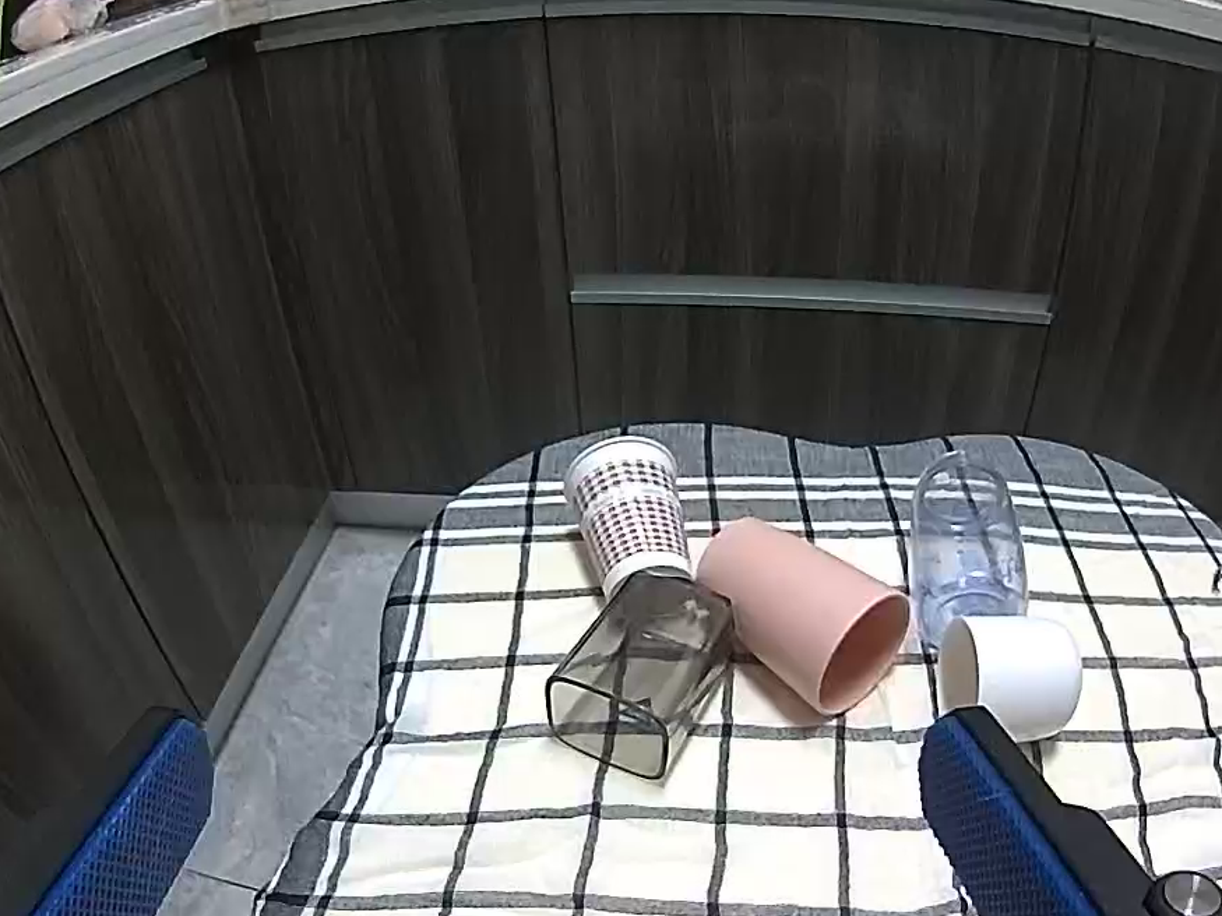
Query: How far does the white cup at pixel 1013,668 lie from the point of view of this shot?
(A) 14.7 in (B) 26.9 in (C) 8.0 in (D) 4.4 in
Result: A
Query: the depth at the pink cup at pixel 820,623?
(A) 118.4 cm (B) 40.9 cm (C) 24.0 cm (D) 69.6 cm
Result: B
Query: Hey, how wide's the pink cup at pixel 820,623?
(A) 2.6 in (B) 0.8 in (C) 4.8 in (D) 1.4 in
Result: A
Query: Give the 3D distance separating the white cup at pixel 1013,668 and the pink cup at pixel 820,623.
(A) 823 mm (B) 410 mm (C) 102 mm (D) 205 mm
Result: C
